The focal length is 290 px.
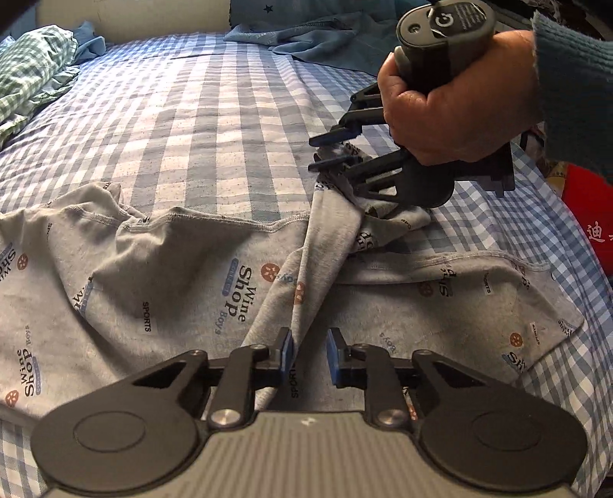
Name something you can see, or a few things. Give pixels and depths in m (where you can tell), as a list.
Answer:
- green checked cloth [26,79]
- blue checked bed [199,115]: 0.353 m

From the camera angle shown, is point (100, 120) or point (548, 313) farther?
point (100, 120)

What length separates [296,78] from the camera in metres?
0.48

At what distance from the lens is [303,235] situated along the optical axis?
24.2 centimetres

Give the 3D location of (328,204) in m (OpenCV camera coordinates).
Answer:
(0.017, -0.056, 0.255)

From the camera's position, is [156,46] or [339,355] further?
[156,46]

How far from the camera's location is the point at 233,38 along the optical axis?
0.64 m

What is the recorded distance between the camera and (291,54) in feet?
1.94

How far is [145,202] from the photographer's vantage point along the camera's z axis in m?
0.25

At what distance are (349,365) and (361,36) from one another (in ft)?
3.35

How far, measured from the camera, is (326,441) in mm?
53

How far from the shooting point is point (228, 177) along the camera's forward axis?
285 mm

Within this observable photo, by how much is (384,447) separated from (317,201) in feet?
0.74

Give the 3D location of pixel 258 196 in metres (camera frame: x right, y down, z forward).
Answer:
(-0.052, -0.070, 0.278)

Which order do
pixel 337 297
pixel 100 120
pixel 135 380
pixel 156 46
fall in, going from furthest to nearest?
pixel 156 46 > pixel 100 120 > pixel 337 297 > pixel 135 380

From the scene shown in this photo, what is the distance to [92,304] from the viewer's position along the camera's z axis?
16.3 centimetres

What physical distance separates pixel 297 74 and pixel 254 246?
0.47m

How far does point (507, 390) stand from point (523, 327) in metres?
0.25
